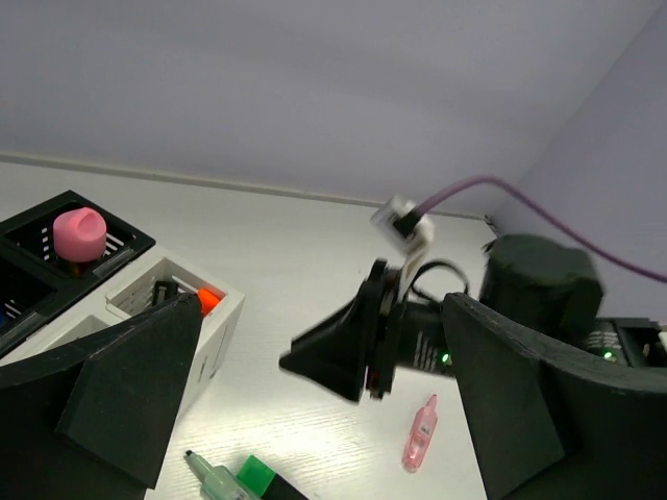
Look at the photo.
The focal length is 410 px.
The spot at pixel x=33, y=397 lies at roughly 2.7 in from the camera.
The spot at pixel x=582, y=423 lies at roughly 2.6 in from the camera.
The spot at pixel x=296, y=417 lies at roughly 18.6 in from the camera.
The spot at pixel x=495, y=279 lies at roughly 10.2 in from the camera.
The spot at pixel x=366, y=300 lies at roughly 11.6 in from the camera.
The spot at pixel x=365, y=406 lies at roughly 20.4 in from the camera.
